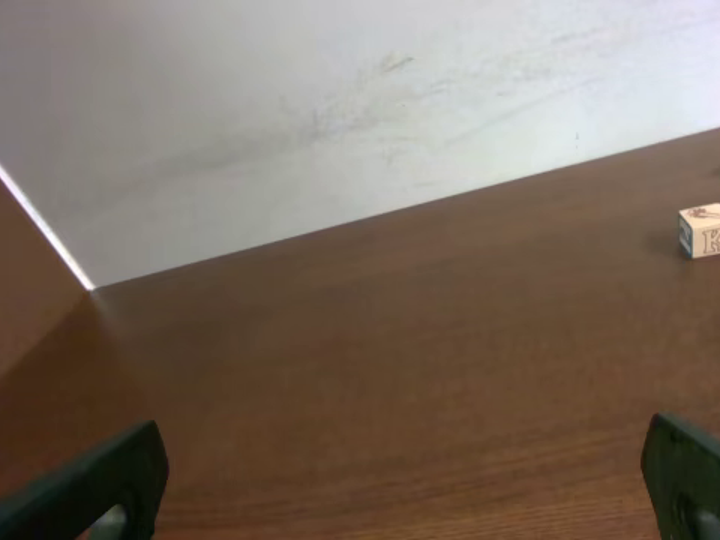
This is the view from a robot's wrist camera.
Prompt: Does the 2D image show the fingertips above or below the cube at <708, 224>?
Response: The fingertips appear below the cube at <708, 224> in the 2D image.

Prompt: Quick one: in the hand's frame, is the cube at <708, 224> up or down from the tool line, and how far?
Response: Go 0.056 m down.

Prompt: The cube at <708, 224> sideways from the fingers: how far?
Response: 0.227 m right, approximately.

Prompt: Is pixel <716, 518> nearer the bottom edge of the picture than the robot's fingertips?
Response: Yes.

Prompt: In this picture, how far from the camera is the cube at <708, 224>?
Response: Somewhere near 0.364 m.

